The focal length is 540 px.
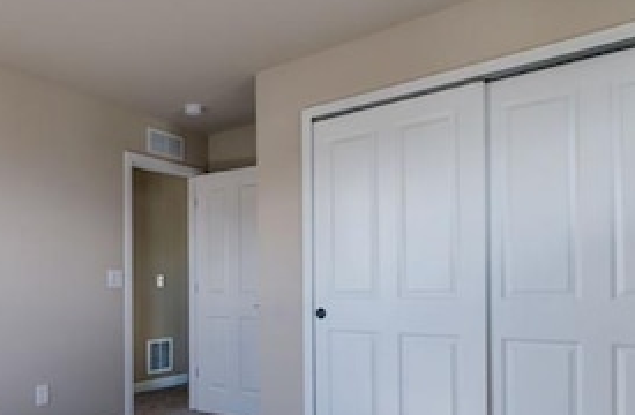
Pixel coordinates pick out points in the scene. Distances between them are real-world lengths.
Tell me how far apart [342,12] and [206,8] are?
67 centimetres

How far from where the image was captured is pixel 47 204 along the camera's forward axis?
3.28m

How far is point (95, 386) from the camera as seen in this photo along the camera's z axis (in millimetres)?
3425

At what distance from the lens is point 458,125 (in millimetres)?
2920

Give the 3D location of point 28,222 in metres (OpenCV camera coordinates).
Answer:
(-1.82, 0.09, 3.14)

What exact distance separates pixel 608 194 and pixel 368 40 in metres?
1.40

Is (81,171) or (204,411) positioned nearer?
(81,171)

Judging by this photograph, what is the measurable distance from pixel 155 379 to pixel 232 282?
1772mm

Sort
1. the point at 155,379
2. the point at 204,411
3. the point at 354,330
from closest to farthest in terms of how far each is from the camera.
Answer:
the point at 354,330, the point at 204,411, the point at 155,379

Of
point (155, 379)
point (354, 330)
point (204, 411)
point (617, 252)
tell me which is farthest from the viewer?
point (155, 379)

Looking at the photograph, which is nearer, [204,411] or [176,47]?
[176,47]

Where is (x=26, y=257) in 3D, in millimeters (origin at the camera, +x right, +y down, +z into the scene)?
(-1828, 305, 3097)

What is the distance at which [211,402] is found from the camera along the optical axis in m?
4.34

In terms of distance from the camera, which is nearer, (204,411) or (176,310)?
(204,411)

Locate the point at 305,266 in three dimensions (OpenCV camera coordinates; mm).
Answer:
(-103, 361, 3217)

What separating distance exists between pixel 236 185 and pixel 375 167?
63.5 inches

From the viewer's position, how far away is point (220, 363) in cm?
435

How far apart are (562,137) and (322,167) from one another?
1.17 metres

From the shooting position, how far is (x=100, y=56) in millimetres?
3105

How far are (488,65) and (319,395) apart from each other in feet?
6.21

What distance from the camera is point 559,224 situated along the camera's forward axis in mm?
2653

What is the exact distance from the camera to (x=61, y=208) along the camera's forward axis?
337 centimetres

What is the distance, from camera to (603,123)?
2631 mm
